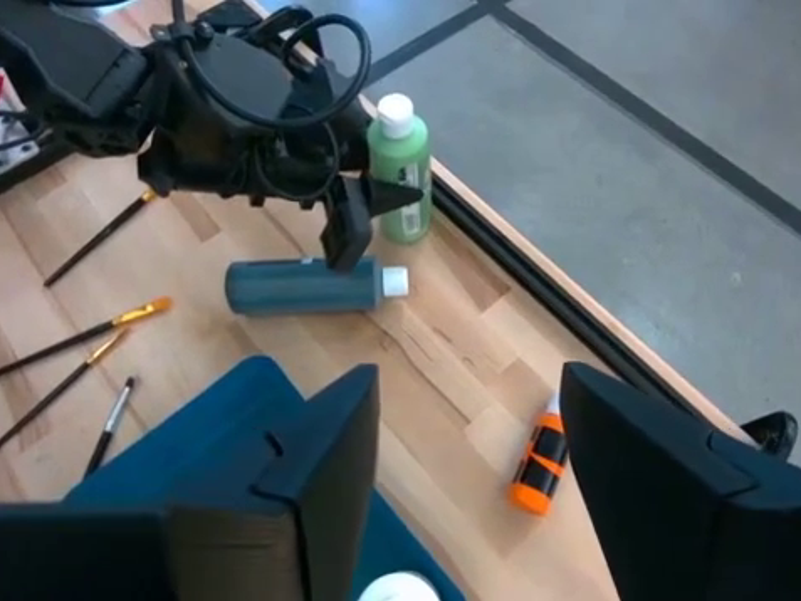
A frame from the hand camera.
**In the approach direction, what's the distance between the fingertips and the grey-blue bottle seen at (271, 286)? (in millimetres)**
Approximately 361 millimetres

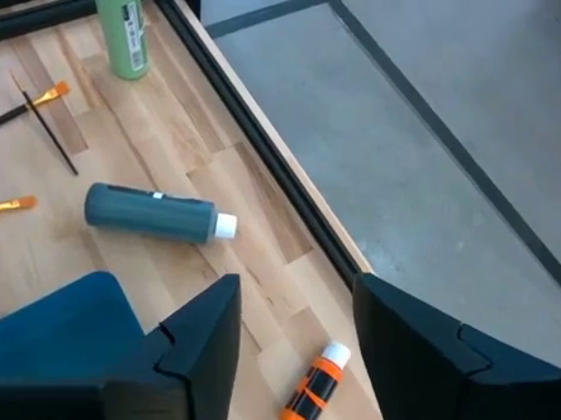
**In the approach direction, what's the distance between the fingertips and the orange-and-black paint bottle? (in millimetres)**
Approximately 237 millimetres

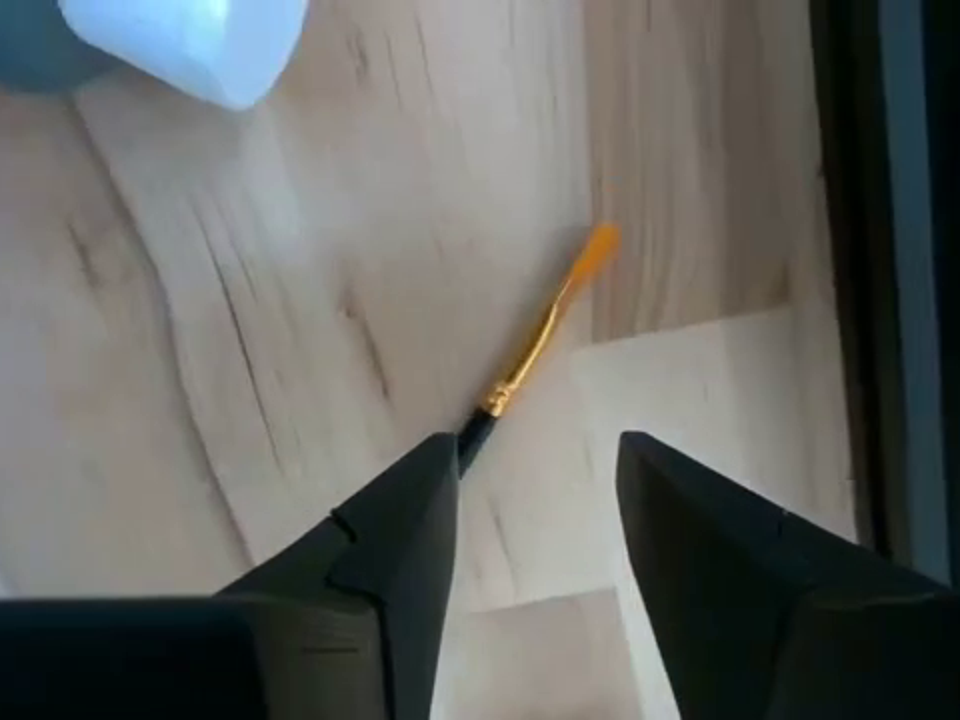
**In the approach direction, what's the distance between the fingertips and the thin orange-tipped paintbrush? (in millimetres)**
Approximately 26 millimetres

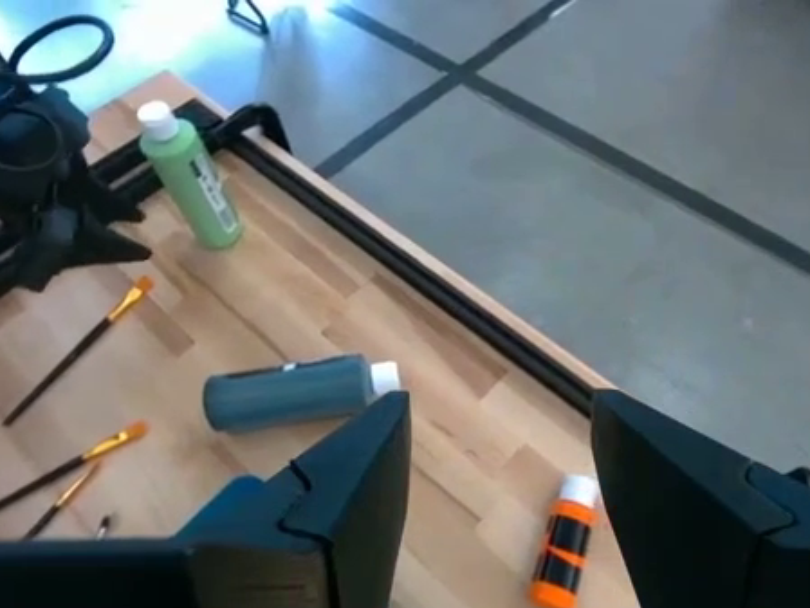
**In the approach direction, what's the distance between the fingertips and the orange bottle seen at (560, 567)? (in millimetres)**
Approximately 240 millimetres

